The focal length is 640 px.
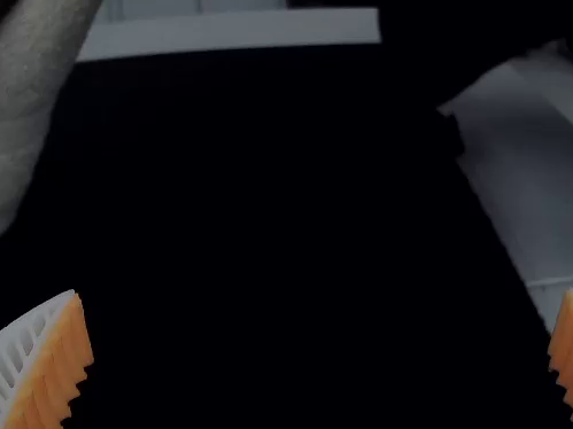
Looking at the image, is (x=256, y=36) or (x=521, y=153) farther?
(x=256, y=36)

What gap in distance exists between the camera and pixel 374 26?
3.399 feet

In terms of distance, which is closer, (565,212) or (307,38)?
(565,212)

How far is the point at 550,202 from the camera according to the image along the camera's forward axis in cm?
54.3

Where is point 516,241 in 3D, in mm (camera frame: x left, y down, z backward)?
(-188, 22, -493)

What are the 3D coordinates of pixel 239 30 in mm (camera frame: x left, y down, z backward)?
(81, -309, -1028)

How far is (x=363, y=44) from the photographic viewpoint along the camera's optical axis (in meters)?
0.877

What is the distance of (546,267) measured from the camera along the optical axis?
0.461 meters

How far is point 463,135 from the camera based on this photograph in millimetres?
660

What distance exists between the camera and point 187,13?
3.556 metres

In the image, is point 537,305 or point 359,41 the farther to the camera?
point 359,41

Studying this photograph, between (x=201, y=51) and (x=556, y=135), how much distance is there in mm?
488

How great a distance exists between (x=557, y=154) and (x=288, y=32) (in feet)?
1.753

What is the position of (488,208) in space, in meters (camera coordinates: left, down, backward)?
(-0.177, -0.005, -0.536)

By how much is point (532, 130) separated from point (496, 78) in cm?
16.8

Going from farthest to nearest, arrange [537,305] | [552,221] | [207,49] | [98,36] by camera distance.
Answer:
1. [98,36]
2. [207,49]
3. [552,221]
4. [537,305]

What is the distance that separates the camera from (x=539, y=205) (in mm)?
539

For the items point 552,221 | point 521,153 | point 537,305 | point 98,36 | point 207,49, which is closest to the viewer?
point 537,305

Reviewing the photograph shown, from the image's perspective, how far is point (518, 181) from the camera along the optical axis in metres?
0.575

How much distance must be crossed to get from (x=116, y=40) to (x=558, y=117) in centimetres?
71.1

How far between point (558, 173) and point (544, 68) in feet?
9.912

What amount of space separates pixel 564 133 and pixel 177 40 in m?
0.619

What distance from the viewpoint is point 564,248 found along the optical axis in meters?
0.481
